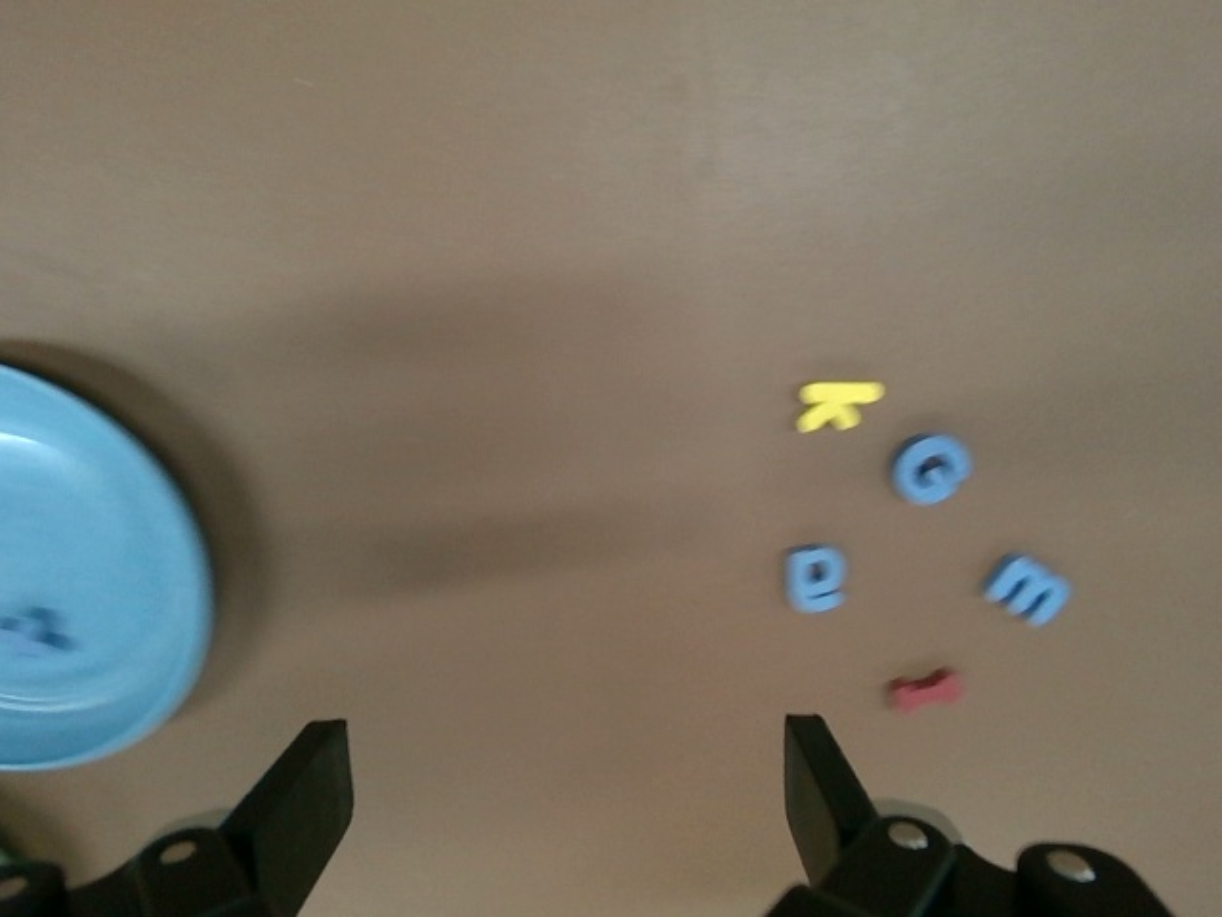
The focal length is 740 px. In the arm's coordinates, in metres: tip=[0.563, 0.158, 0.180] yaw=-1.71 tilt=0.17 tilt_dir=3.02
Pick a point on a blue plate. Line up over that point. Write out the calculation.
Blue plate: at (104, 554)
Where the gripper would land: (585, 477)
Offset right in the picture ≈ -0.224 m
Offset up in the picture ≈ -0.030 m
Picture right, in the arm's axes = (cos(yaw), sin(yaw)) = (cos(-1.71), sin(-1.71)) = (-0.139, -0.990)
Picture up, in the arm's axes = (-sin(yaw), cos(yaw)) = (0.990, -0.139)
Move = offset right × picture right + offset up × picture up = -0.224 × (-0.139, -0.990) + (-0.030) × (0.990, -0.139) = (0.001, 0.226) m
Goal = tip + move = (0.563, 0.158) + (0.001, 0.226) = (0.564, 0.384) m
Distance to move = √(0.001² + 0.226²) = 0.226 m
Lined up to begin with (within 0.02 m)? 0.226 ≥ 0.02, so no
